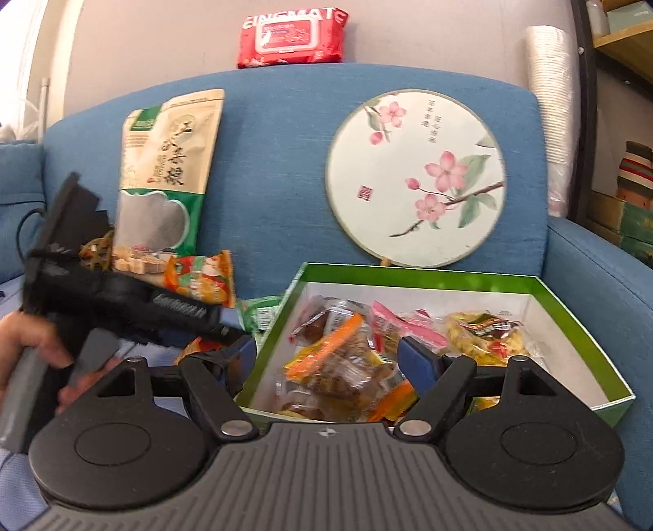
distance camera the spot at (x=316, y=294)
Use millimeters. 337 mm
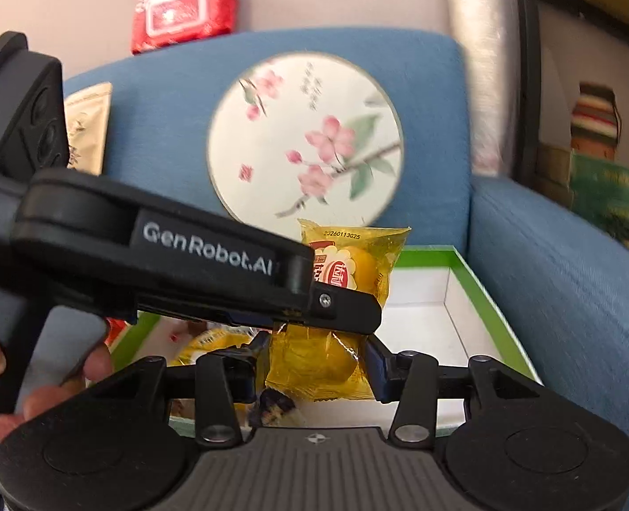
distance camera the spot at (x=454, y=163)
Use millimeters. 317 mm
